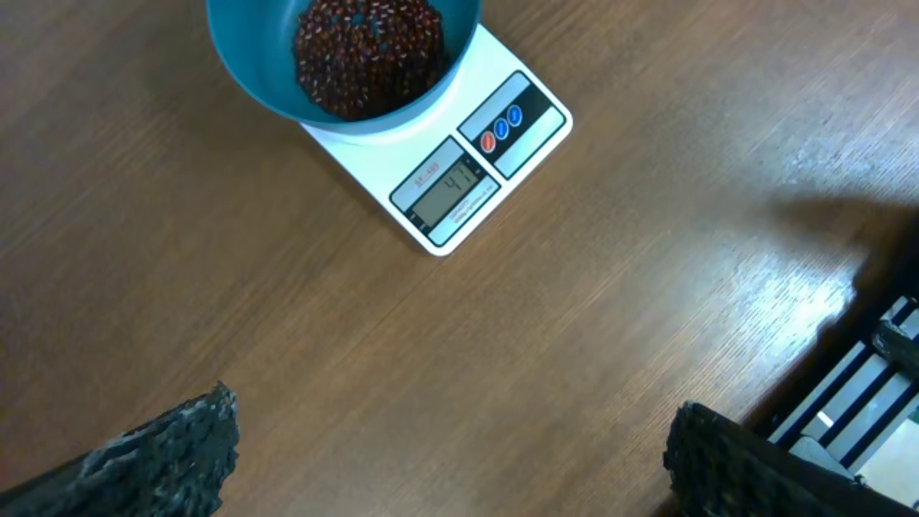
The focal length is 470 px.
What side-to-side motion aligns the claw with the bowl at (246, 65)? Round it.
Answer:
left 14 centimeters
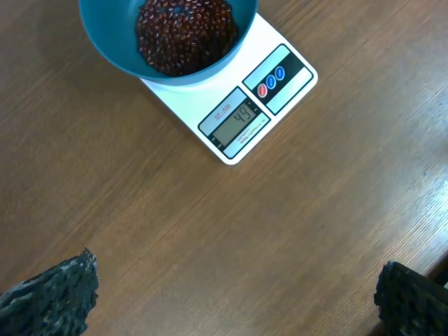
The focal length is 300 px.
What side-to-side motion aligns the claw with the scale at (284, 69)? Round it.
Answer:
right 5 centimeters
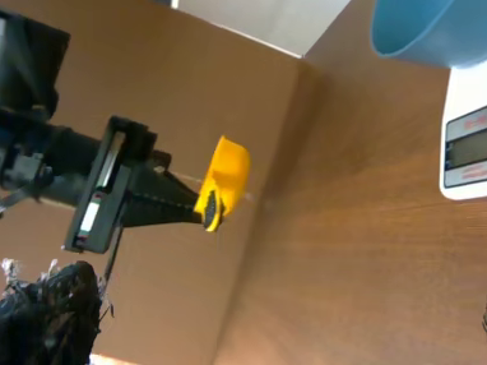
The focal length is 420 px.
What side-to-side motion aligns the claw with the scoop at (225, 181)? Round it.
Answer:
left 6 centimeters
